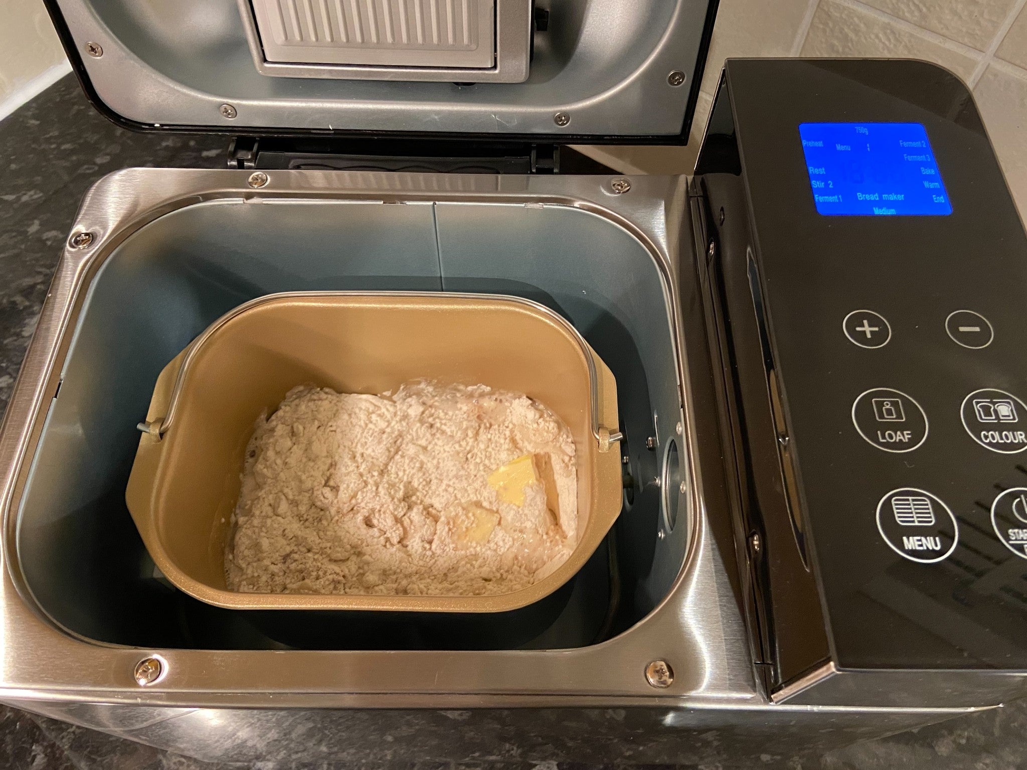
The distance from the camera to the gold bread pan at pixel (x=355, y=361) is 16.3 inches.
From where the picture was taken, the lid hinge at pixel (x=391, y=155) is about 16.3 inches away.
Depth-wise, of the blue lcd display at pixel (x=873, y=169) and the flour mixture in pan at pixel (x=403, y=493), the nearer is the blue lcd display.
